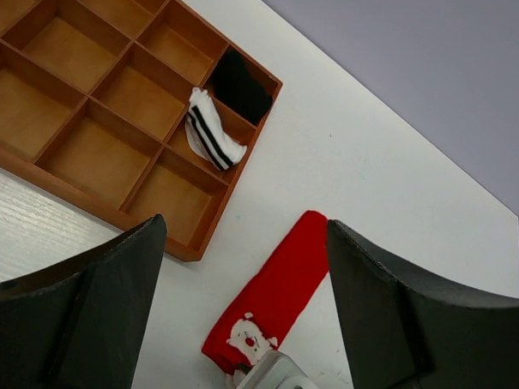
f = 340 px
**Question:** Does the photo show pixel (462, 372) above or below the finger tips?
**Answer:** below

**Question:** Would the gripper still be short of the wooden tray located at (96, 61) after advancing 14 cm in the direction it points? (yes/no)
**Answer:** yes

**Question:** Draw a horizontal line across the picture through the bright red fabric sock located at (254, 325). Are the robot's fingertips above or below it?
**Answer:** above

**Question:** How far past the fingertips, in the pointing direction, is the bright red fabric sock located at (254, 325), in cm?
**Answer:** 4

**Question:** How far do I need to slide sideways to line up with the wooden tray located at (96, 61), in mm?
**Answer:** 178 left

